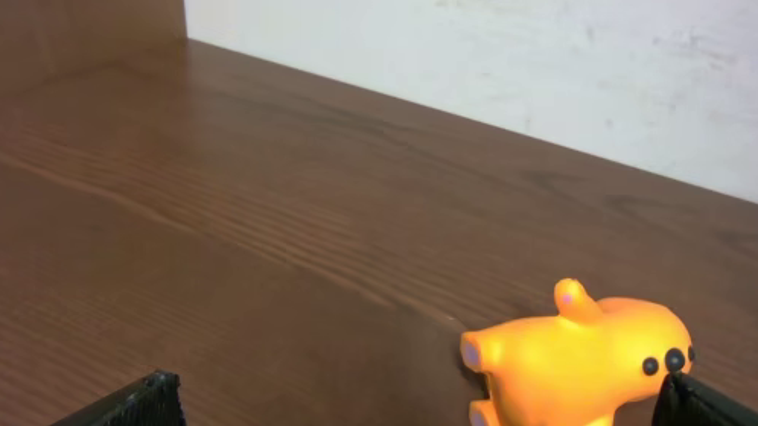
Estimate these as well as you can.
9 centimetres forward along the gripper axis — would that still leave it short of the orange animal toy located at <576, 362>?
yes
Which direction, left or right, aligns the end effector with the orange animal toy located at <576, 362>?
Right, I think.
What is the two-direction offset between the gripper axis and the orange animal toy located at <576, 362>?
Shift 8.2 centimetres to the right and 9.7 centimetres down.
